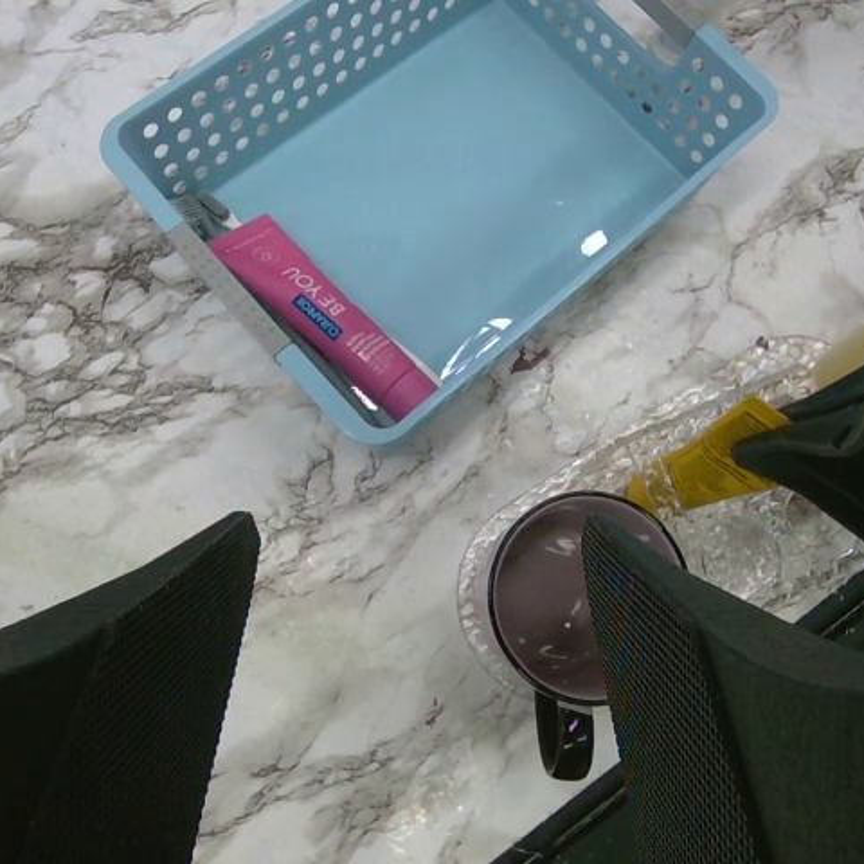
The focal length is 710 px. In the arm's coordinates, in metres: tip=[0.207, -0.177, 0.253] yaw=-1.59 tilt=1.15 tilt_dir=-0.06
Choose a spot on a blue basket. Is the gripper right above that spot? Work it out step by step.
Blue basket: at (463, 157)
Spot straight below the gripper: (397, 595)
Gap right in the image ~ 0.035 m
Gap up in the image ~ 0.267 m
Image right, in the arm's axes = (cos(yaw), sin(yaw)) = (cos(-1.59), sin(-1.59)) = (-0.019, -1.000)
Image up, in the arm's axes = (-sin(yaw), cos(yaw)) = (1.000, -0.019)
Move = gap right * image right + gap up * image up = 0.035 * (-0.019, -1.000) + 0.267 * (1.000, -0.019) = (0.266, -0.040) m
Goal = tip + move = (0.207, -0.177) + (0.266, -0.040) = (0.473, -0.217) m
Length of the move = sqrt(0.266**2 + (-0.040)**2) = 0.269 m
Lined up (within 0.02 m)? 0.269 >= 0.02, so no
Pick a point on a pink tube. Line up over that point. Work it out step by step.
Pink tube: at (261, 256)
Spot straight below the gripper: (397, 595)
Gap right in the image ~ -0.078 m
Gap up in the image ~ 0.178 m
Image right, in the arm's axes = (cos(yaw), sin(yaw)) = (cos(-1.59), sin(-1.59)) = (-0.019, -1.000)
Image up, in the arm's axes = (-sin(yaw), cos(yaw)) = (1.000, -0.019)
Move = gap right * image right + gap up * image up = -0.078 * (-0.019, -1.000) + 0.178 * (1.000, -0.019) = (0.179, 0.075) m
Goal = tip + move = (0.207, -0.177) + (0.179, 0.075) = (0.386, -0.102) m
Length of the move = sqrt(0.179**2 + 0.075**2) = 0.194 m
Lined up already (within 0.02 m)? 0.194 >= 0.02, so no
